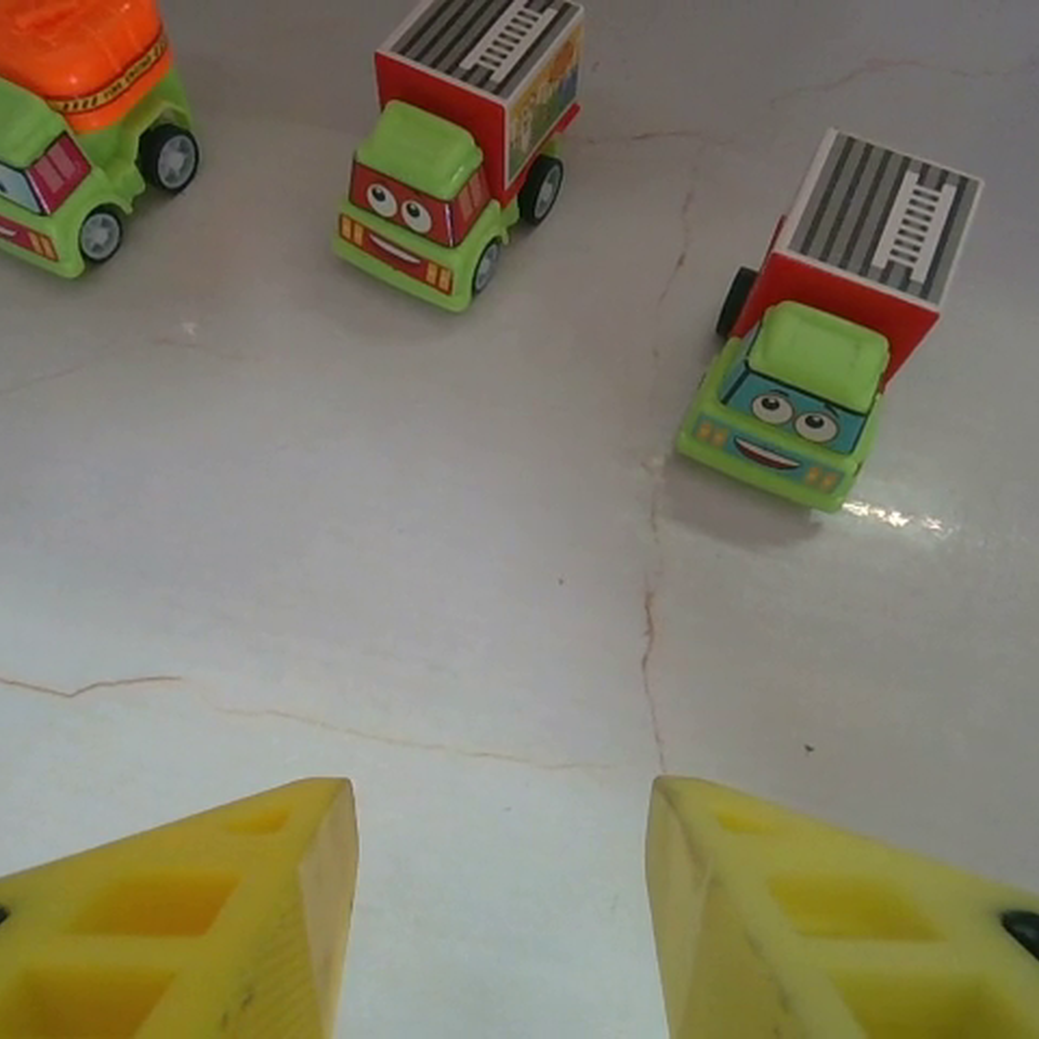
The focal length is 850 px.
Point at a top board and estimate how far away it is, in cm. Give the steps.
Location: (879, 215)
Edges: (804, 188), (959, 244)
Size in the image = √((959 − 804)² + (244 − 188)²) = 165 px
Physical size ≈ 2.4 cm
Depth = focal length × physical size / size in the image = 850 × 2.4 / 165 = 12.4 cm
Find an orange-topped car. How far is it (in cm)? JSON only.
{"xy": [61, 130], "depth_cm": 14.9}
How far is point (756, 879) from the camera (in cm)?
6.8
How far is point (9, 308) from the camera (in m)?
0.166
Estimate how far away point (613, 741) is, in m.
0.133
